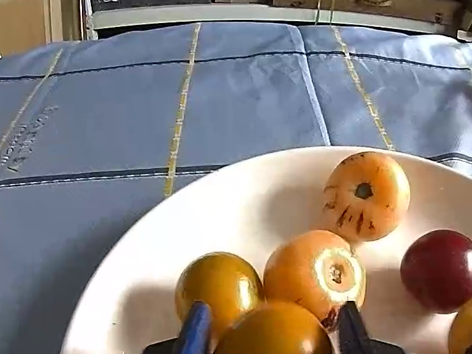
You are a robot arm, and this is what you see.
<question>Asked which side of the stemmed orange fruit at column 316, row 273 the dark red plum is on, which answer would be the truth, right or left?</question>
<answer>Right.</answer>
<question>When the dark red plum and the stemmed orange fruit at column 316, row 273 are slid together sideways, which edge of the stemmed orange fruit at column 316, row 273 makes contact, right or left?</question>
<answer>Right.</answer>
